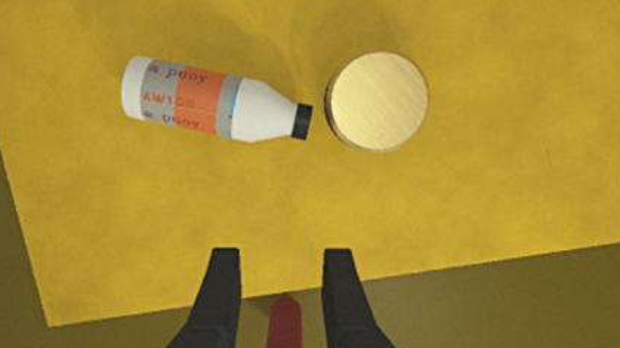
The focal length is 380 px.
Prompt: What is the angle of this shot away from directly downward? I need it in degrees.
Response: 8°

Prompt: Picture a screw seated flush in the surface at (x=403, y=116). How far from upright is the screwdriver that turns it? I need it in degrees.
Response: 0°

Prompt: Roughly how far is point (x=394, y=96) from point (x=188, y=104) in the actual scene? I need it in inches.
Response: 6.5 inches

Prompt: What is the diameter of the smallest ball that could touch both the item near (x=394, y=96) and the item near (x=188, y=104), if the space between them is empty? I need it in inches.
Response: 0.4 inches

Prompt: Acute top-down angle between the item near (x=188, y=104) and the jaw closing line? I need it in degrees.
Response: 11°

